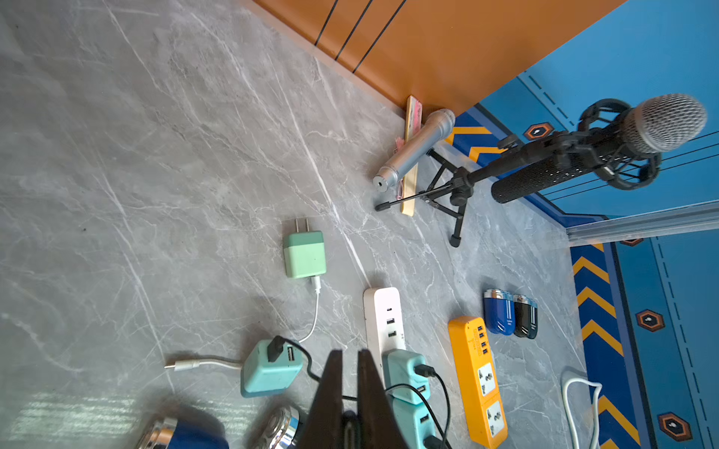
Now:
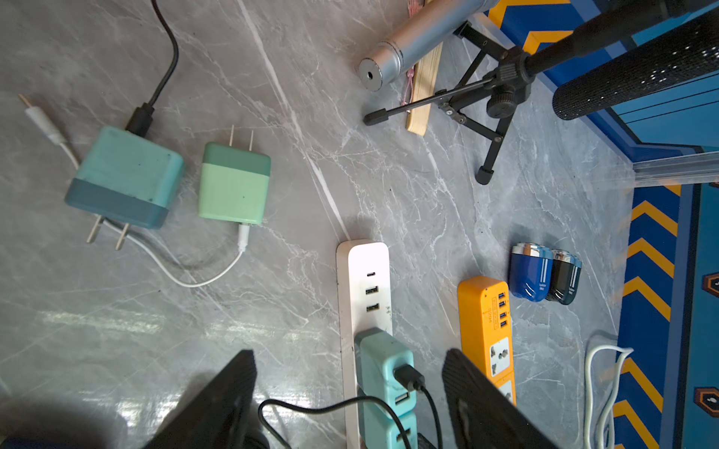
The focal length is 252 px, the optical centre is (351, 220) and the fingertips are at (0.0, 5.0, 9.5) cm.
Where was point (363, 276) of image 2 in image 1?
[384, 311]
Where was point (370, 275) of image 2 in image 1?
[389, 310]
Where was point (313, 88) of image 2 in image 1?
[345, 191]
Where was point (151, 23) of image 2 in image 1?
[262, 163]
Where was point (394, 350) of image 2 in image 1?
[412, 355]
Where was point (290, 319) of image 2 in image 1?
[335, 345]
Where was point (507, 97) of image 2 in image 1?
[460, 195]
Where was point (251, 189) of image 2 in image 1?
[318, 253]
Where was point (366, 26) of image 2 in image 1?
[372, 153]
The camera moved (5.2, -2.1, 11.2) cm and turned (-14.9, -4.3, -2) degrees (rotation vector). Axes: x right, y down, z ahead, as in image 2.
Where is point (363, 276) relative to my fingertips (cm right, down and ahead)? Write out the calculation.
In image 1: (384, 311)
Lens distortion: small
Corrected for the turn = (384, 311) rotated by (14.9, 4.3, 2) degrees = (399, 244)
Shift in x = 399 − 363 = 36 px
Pixels from centre = 399 − 351 = 48 px
Depth = (focal length × move right − pixels from centre × move ahead) / shift = (252 × 5.2 − 48 × 11.2) / 36 = (1310.4 − 537.6) / 36 = 772.8 / 36 = 21.5 cm
Right of the camera ≈ 1.0 cm
Down from the camera ≈ 4.5 cm
From the fingertips = (right, down, depth) − fingertips = (1.0, 4.5, 21.5) − (0.0, 5.0, 9.5) = (1.0, -0.5, 12.0) cm
Between the fingers? no
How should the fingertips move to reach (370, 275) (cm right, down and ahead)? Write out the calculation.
In image 1: (389, 310)
Lens distortion: small
Corrected for the turn = (389, 310) rotated by (14.9, 4.3, 2) degrees = (404, 243)
Shift in x = 404 − 370 = 34 px
Pixels from centre = 404 − 351 = 53 px
Depth = (focal length × move right − pixels from centre × move ahead) / shift = (252 × 5.2 − 53 × 11.2) / 34 = (1310.4 − 593.6) / 34 = 716.8 / 34 = 21.1 cm
Right of the camera ≈ 1.6 cm
Down from the camera ≈ 4.3 cm
From the fingertips = (right, down, depth) − fingertips = (1.6, 4.3, 21.1) − (0.0, 5.0, 9.5) = (1.6, -0.7, 11.6) cm
Between the fingers? no
